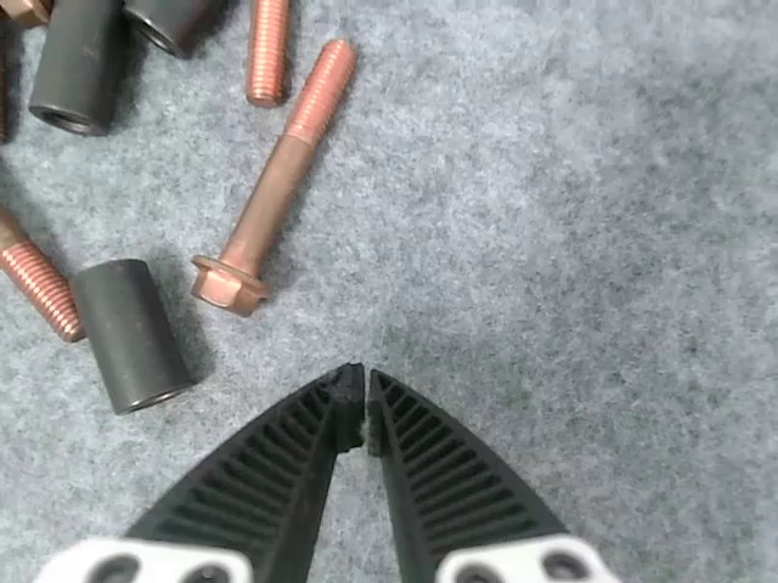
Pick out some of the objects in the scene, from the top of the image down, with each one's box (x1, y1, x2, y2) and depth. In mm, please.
copper flange bolt: [246, 0, 289, 107]; 142 mm
copper flange bolt: [192, 40, 356, 317]; 128 mm
copper flange bolt: [0, 206, 84, 343]; 137 mm

